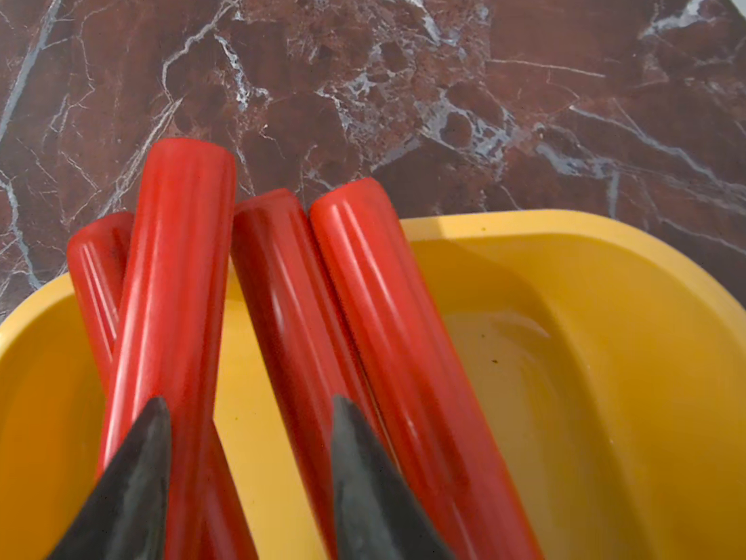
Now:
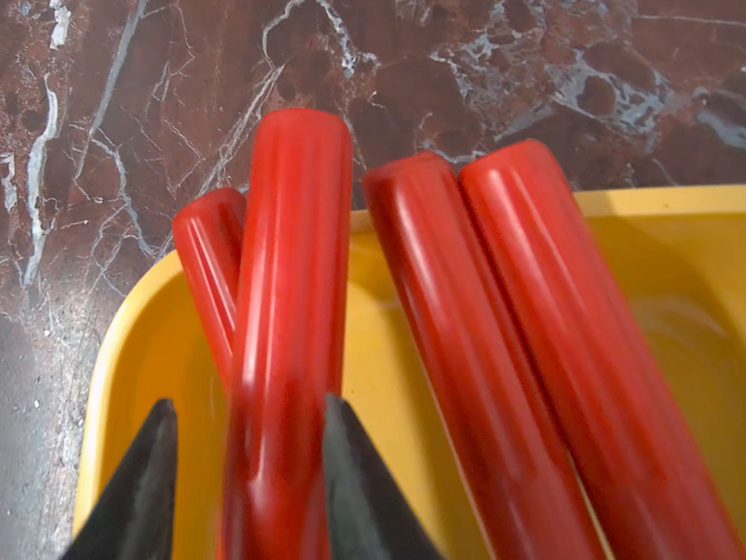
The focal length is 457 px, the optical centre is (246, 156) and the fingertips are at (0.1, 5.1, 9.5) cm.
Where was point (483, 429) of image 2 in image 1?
[318, 448]
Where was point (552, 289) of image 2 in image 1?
[379, 312]
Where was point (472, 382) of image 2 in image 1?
[309, 403]
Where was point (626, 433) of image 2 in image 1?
[437, 443]
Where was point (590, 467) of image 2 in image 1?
[412, 476]
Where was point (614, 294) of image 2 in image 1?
[430, 315]
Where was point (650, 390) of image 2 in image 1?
[456, 398]
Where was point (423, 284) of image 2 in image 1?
[274, 310]
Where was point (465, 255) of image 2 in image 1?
[307, 282]
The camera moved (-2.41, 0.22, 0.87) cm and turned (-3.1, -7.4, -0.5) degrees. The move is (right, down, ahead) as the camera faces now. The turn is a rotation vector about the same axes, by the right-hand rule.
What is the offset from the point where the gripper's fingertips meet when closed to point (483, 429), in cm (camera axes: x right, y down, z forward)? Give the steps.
In image 1: (318, 448)
Lens distortion: small
Corrected for the turn = (318, 448) rotated by (3.1, 7.4, 0.5) degrees = (374, 423)
Parallax in x = 374 - 483 = -109 px
Pixels from centre = 374 - 246 = 128 px
Depth = (focal length * move right - pixels from centre * move ahead) / parallax = (457 * (-2.41) - 128 * 0.87) / (-109) = (-1101.37 - 111.36) / (-109) = -1212.73 / (-109) = 11.1 cm
Right of the camera ~ 5.8 cm
Down from the camera ~ 6.2 cm
Offset = (right, down, depth) - fingertips = (5.8, 6.2, 11.1) - (0.1, 5.1, 9.5) = (5.7, 1.1, 1.6) cm
Would the fingertips close on that exact spot? no
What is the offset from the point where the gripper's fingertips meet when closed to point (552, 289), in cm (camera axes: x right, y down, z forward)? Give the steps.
In image 1: (379, 312)
Lens distortion: small
Corrected for the turn = (379, 312) rotated by (3.1, 7.4, 0.5) degrees = (442, 293)
Parallax in x = 442 - 552 = -110 px
Pixels from centre = 442 - 246 = 196 px
Depth = (focal length * move right - pixels from centre * move ahead) / parallax = (457 * (-2.41) - 196 * 0.87) / (-110) = (-1101.37 - 170.52) / (-110) = -1271.89 / (-110) = 11.6 cm
Right of the camera ~ 7.8 cm
Down from the camera ~ 3.1 cm
Offset = (right, down, depth) - fingertips = (7.8, 3.1, 11.6) - (0.1, 5.1, 9.5) = (7.7, -2.0, 2.1) cm
Would the fingertips close on that exact spot? no
